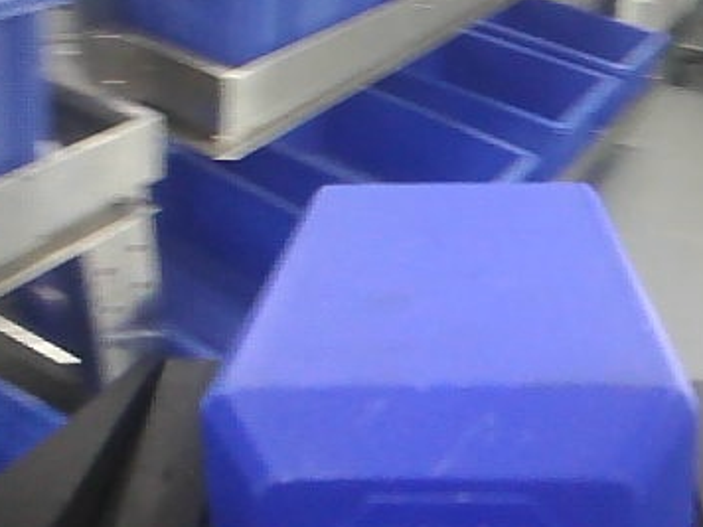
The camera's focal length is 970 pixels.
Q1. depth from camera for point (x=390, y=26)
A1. About 49.4 inches.

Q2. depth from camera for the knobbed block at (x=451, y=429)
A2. About 3.3 inches.

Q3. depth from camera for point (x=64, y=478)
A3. About 3.6 inches.

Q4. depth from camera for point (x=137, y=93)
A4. About 41.8 inches.

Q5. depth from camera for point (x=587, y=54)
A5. About 95.2 inches.

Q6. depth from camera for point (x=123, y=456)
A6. About 3.9 inches.

